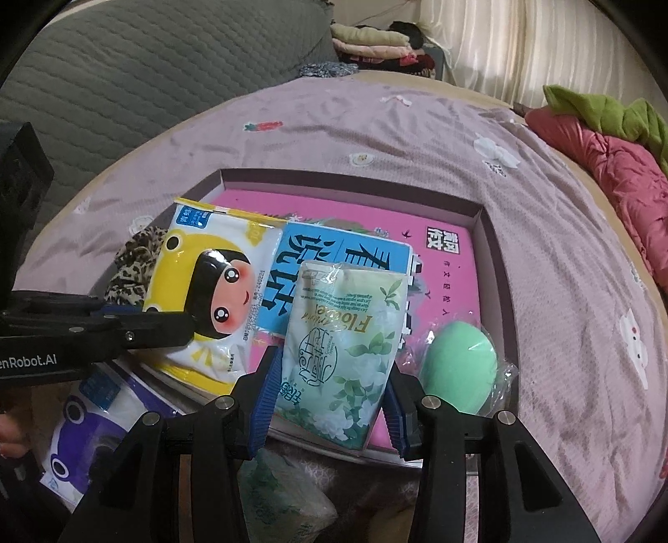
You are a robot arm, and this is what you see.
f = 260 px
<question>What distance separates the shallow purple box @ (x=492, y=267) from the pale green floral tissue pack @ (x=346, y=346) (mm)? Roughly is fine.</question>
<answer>Roughly 143 mm</answer>
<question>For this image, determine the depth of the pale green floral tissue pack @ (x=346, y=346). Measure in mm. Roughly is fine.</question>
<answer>Roughly 96 mm</answer>
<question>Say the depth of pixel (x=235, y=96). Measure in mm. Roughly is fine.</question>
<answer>Roughly 686 mm</answer>
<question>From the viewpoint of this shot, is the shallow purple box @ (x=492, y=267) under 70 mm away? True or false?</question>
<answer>False</answer>
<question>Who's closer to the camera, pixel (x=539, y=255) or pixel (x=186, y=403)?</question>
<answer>Pixel (x=186, y=403)</answer>
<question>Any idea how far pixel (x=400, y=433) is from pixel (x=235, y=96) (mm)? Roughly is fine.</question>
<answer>Roughly 1011 mm</answer>
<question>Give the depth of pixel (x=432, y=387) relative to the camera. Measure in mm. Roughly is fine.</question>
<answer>Roughly 104 mm</answer>
